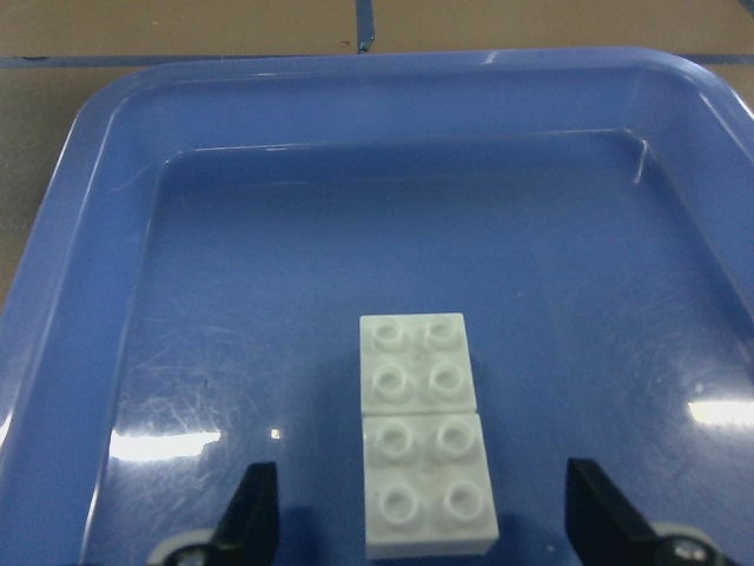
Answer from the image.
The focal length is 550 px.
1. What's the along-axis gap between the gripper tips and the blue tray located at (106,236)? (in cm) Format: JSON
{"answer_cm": 3.7}
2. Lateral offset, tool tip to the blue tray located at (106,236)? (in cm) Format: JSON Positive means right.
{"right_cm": -10.7}
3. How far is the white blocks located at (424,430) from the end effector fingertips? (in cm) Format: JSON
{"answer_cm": 2.1}
